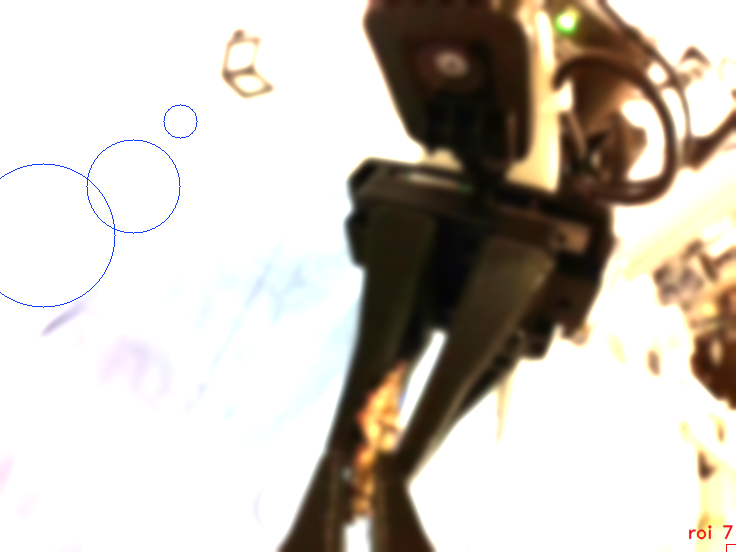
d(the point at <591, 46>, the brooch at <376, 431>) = 163 mm
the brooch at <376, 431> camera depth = 97 mm
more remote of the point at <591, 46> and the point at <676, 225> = the point at <676, 225>
